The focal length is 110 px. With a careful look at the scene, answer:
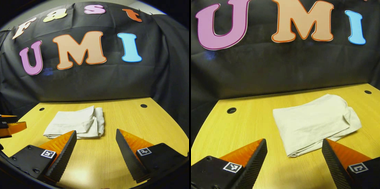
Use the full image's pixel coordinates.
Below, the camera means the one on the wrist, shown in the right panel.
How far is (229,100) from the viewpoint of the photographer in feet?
2.015

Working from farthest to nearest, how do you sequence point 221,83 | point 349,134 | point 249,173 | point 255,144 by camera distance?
point 221,83
point 349,134
point 255,144
point 249,173

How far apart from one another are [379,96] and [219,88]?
98.6 centimetres

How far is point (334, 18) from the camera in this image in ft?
1.287

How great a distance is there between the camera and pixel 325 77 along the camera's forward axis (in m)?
0.588

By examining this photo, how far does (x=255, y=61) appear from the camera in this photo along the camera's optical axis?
0.472 metres

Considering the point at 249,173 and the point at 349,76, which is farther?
the point at 349,76

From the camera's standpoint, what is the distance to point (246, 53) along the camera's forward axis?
439 millimetres

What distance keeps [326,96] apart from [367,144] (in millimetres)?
314

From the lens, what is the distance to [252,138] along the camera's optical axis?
0.369 meters

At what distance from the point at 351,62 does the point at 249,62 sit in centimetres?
57.2

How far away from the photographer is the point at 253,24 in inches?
14.15

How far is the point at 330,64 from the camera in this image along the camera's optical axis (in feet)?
1.776

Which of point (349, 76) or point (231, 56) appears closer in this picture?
point (231, 56)

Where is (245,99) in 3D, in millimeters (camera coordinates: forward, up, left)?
(620, -31, 235)

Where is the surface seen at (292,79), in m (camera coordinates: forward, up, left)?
(0.565, 0.086, -0.036)

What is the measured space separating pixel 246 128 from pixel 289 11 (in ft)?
1.946

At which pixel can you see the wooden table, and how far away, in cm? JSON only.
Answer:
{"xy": [241, 127], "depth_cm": 42.3}

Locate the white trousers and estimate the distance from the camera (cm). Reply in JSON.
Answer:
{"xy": [315, 123], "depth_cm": 35.7}
